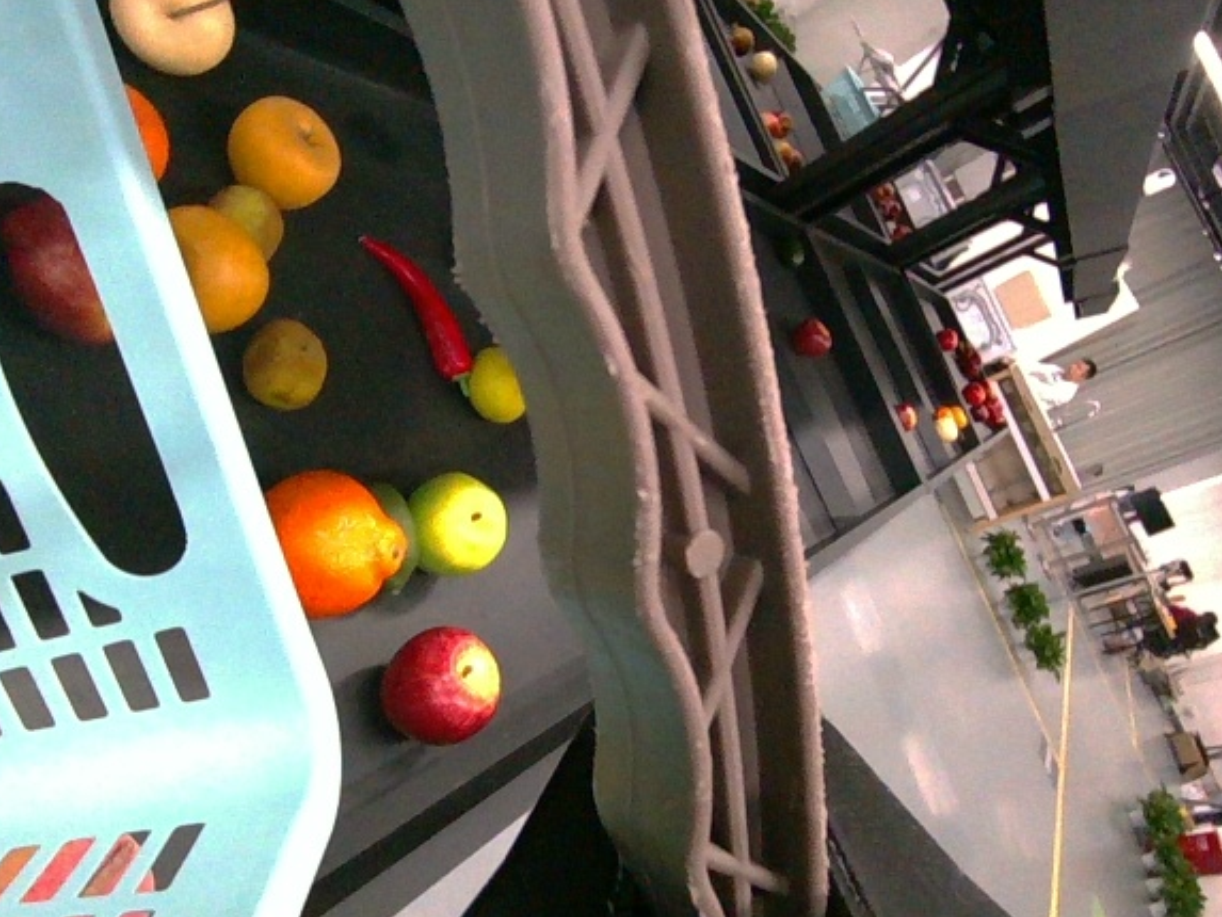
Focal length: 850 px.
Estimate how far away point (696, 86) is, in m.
0.063
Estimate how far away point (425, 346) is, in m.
0.743
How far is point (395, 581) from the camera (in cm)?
58.8
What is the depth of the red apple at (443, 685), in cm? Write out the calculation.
Real size ~ 7.7 cm
Endpoints: (382, 685), (500, 685)
Size in pixels = 500 - 382 = 118 px
Distance from the camera = focal length * real size / size in pixels = 850 * 7.7 / 118 = 55.5 cm
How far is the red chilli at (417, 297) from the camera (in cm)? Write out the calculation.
Real size ~ 13.3 cm
Endpoints: (387, 246), (465, 376)
Size in pixels = sqrt((465 - 387)**2 + (376 - 246)**2) = 152 px
Distance from the camera = focal length * real size / size in pixels = 850 * 13.3 / 152 = 74.4 cm
